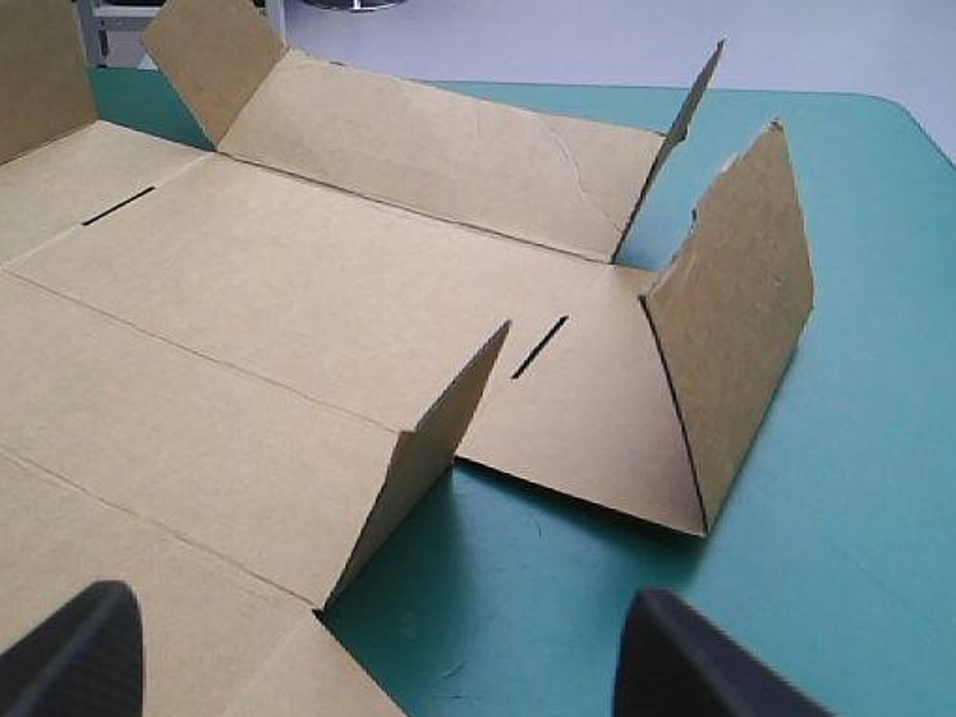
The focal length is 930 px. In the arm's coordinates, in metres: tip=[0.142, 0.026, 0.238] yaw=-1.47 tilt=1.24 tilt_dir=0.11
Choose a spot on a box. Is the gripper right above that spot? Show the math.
Box: at (224, 320)
Spot straight below the gripper: below the image
Error right in the image: about -0.079 m
Error up in the image: about 0.306 m
Image right, in the arm's axes = (cos(yaw), sin(yaw)) = (cos(-1.47), sin(-1.47)) = (0.101, -0.995)
Image up, in the arm's axes = (-sin(yaw), cos(yaw)) = (0.995, 0.101)
Move = error right * image right + error up * image up = -0.079 * (0.101, -0.995) + 0.306 * (0.995, 0.101) = (0.296, 0.110) m
Target = tip + move = (0.142, 0.026) + (0.296, 0.110) = (0.438, 0.136) m
Distance to move = sqrt(0.296^2 + 0.110^2) = 0.316 m
Lined up (within 0.02 m)? 0.316 >= 0.02, so no
